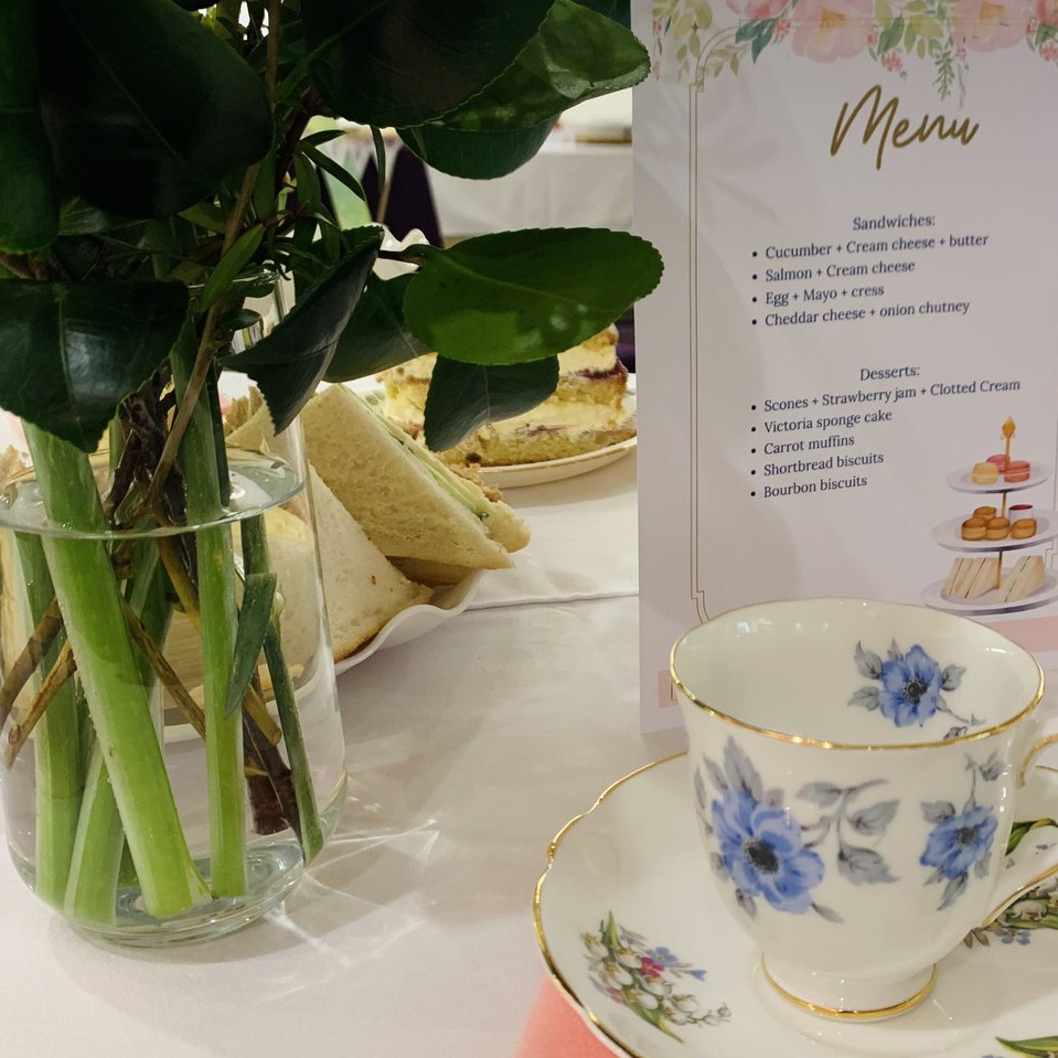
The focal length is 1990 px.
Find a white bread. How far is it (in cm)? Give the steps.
Pixel: (404, 489)
Endpoints: (303, 412), (508, 566)
Apparent size = sqrt((508 - 303)**2 + (566 - 412)**2) = 256 px
Physical size ~ 8.4 cm
Distance = focal length * physical size / apparent size = 1990 * 8.4 / 256 = 65.3 cm
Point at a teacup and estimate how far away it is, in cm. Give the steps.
Pixel: (871, 789)
Endpoints: (779, 602), (950, 948)
Apparent size = sqrt((950 - 779)**2 + (948 - 602)**2) = 386 px
Physical size ~ 9.4 cm
Distance = focal length * physical size / apparent size = 1990 * 9.4 / 386 = 48.5 cm
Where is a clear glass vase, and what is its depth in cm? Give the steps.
Pixel: (157, 670)
Endpoints: (125, 404), (192, 937)
Apparent size = sqrt((192 - 125)**2 + (937 - 404)**2) = 537 px
Physical size ~ 13.4 cm
Distance = focal length * physical size / apparent size = 1990 * 13.4 / 537 = 49.7 cm
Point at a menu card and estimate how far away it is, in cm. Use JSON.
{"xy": [865, 303], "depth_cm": 61.2}
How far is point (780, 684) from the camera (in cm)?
53.5
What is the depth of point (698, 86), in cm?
58.4
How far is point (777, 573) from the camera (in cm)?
62.0
